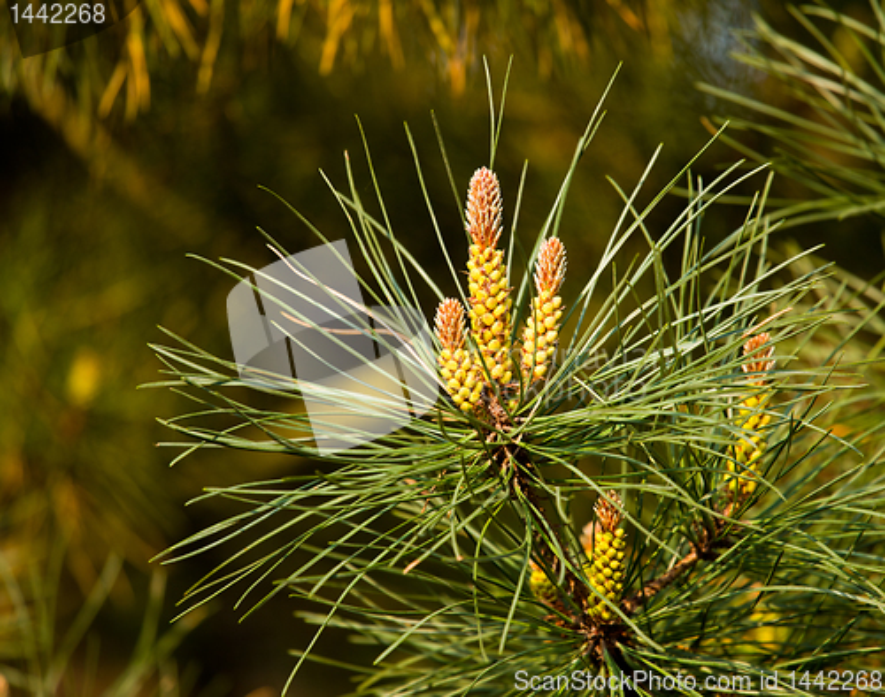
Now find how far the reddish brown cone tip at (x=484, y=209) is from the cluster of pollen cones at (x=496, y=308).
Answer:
3.3 cm
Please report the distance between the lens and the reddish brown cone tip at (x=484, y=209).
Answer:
31.1 cm
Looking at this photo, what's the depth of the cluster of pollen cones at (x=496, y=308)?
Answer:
31.6 cm
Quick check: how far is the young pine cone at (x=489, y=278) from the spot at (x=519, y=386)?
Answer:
4.0 cm
